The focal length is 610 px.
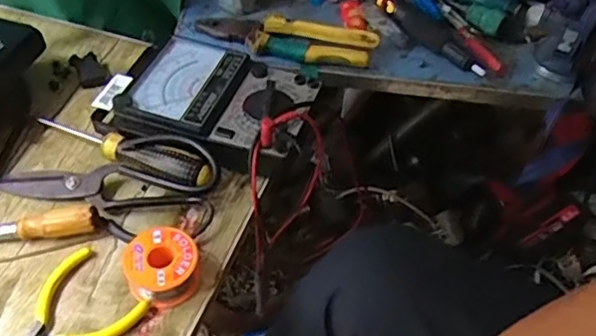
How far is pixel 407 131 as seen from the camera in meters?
0.921

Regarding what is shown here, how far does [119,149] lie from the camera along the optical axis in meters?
0.531

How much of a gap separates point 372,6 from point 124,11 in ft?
0.990

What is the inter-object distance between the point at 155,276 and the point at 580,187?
772 mm

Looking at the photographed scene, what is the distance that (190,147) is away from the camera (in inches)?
20.37

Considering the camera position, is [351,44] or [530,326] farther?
[351,44]

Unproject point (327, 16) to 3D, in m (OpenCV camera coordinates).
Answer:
(0.036, -0.187, 0.748)

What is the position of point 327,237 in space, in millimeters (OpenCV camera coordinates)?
(46, 108, 942)

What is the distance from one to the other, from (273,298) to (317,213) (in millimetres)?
157

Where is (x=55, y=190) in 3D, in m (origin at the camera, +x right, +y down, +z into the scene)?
(-0.206, 0.019, 0.511)

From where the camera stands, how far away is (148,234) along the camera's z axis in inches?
18.13

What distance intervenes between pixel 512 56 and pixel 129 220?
1.511ft

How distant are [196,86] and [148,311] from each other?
21.3 centimetres

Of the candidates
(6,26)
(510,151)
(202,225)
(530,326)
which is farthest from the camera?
(510,151)

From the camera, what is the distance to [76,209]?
48.0 centimetres

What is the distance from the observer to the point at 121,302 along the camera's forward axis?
453mm

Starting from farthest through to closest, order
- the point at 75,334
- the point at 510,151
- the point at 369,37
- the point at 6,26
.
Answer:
the point at 510,151, the point at 369,37, the point at 6,26, the point at 75,334

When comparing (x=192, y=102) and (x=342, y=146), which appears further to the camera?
(x=342, y=146)

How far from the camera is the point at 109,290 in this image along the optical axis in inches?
18.13

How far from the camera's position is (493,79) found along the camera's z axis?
26.43 inches

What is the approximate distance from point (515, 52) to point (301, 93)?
0.940 feet

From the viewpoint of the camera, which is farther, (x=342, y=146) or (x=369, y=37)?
(x=342, y=146)

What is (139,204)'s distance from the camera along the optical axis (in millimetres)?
505
